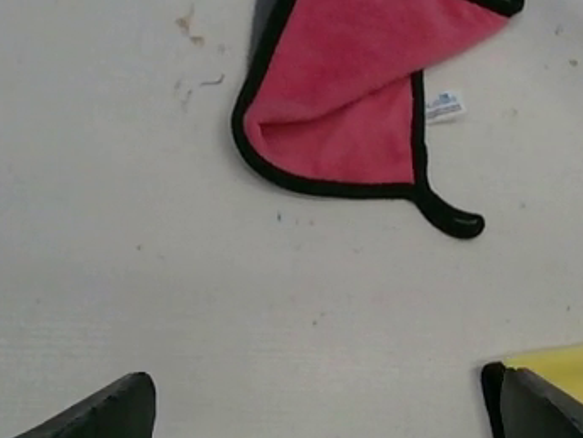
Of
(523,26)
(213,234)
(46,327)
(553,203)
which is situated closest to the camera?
(46,327)

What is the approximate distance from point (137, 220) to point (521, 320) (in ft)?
0.756

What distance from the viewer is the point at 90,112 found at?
0.380 meters

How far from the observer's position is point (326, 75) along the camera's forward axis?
403mm

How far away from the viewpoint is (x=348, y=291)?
1.222 feet

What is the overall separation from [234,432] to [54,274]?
121 mm

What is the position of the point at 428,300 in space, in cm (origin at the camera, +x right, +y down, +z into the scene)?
(8.1, 4.8, 38.0)

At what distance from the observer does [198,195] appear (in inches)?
14.79

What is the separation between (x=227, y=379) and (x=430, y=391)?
4.47 inches

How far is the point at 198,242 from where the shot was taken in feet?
1.203

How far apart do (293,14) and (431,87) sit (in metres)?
0.099

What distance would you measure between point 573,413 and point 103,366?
27.4cm

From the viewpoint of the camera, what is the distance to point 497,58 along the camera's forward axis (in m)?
0.448

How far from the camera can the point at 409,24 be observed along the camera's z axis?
431mm

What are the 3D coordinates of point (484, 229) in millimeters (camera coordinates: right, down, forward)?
(120, 6, 402)

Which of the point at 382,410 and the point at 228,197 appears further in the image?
the point at 228,197

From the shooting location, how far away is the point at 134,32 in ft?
1.319

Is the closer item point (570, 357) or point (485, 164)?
point (570, 357)

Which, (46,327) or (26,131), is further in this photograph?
(26,131)

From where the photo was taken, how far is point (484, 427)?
0.360 meters

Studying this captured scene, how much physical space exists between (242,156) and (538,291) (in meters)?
0.198

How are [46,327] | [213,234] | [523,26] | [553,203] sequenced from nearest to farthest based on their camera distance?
1. [46,327]
2. [213,234]
3. [553,203]
4. [523,26]

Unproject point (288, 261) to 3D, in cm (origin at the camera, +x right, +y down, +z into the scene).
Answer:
(-0.1, 2.4, 37.2)
